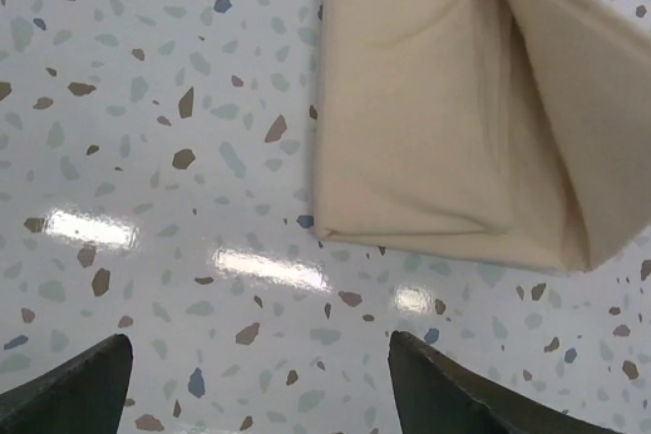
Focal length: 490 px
Question: Tell me whether the cloth @ (501, 116) sits left of the fingers. Return JSON.
Answer: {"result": false}

Question: What's the remaining forward stroke to the cloth @ (501, 116), in meters? Return JSON.
Answer: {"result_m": 0.29}

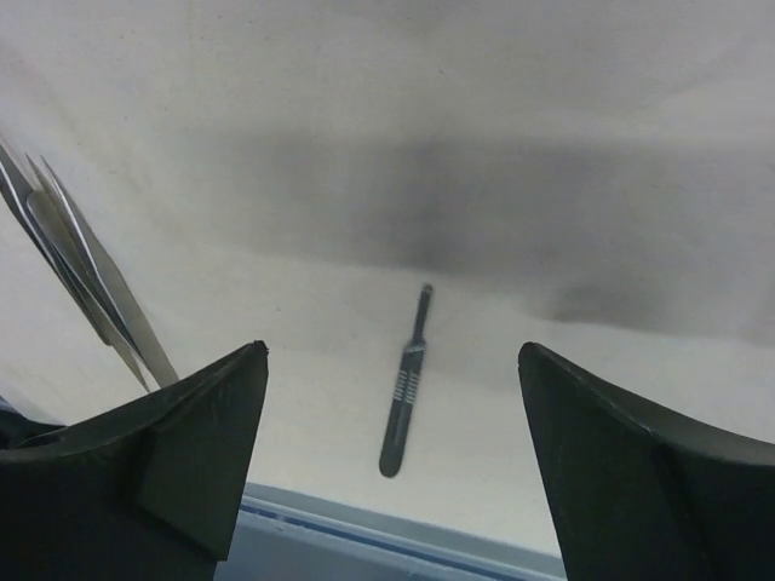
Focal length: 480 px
Question: Tell me whether the tweezers @ (46, 212) sits left of the fingers. Return JSON.
Answer: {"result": true}

Question: What's the remaining forward stroke to the tweezers @ (46, 212), in meters? Return JSON.
Answer: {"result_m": 0.08}

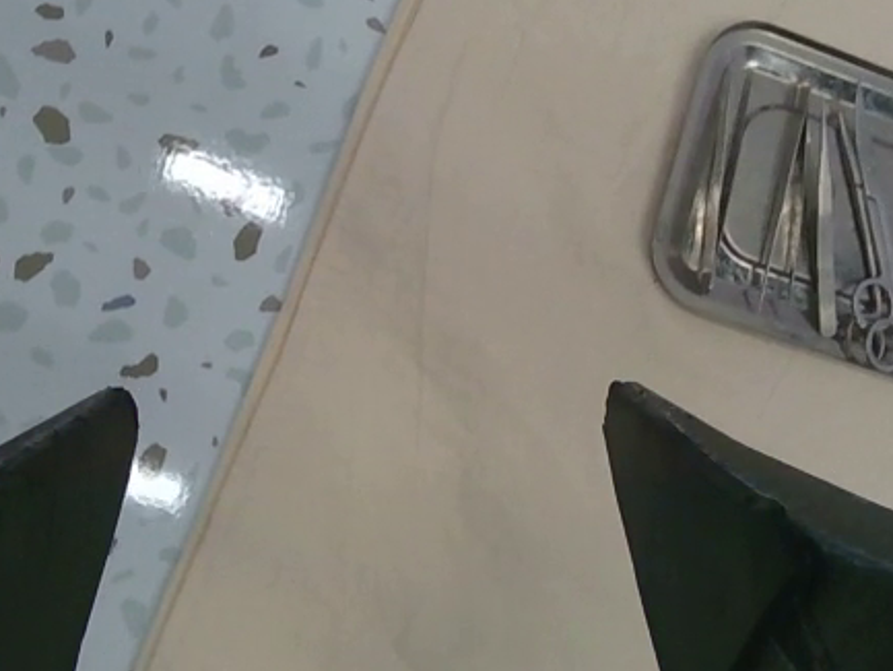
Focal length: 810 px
Question: What's the remaining forward stroke to the cloth @ (409, 579), in meters? Return JSON.
Answer: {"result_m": 0.07}

